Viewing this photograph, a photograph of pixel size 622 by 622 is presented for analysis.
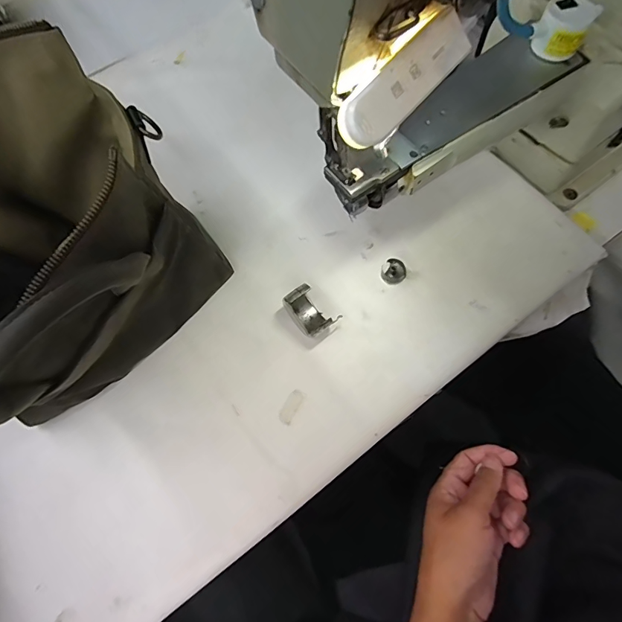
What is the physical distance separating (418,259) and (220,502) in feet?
0.96

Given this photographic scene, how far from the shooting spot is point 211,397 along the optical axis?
0.39 m

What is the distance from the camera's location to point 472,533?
32.9cm

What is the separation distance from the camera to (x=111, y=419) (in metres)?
0.39

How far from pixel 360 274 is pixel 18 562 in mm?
393

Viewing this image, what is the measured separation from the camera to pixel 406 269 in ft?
1.42

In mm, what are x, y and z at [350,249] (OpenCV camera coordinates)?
(41, -65, 448)

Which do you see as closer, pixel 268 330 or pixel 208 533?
pixel 208 533

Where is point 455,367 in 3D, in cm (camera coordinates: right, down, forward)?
(13.4, 5.3, 39.5)

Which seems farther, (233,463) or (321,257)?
(321,257)

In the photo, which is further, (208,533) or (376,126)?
(208,533)

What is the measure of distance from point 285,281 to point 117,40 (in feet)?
1.68

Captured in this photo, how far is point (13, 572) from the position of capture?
349mm

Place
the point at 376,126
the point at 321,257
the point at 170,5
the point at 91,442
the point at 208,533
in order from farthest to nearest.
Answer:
the point at 170,5, the point at 321,257, the point at 91,442, the point at 208,533, the point at 376,126

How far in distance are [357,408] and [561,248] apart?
10.30 inches

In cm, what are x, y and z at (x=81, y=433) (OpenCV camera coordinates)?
(-20.8, 11.1, 38.5)

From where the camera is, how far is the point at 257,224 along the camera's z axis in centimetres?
47.0

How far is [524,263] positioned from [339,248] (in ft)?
0.61

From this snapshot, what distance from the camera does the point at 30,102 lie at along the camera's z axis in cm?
31.4

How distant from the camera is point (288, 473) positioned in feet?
1.19

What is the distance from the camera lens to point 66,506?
0.37m

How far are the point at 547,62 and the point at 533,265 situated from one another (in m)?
0.18

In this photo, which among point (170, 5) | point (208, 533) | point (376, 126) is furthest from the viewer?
point (170, 5)
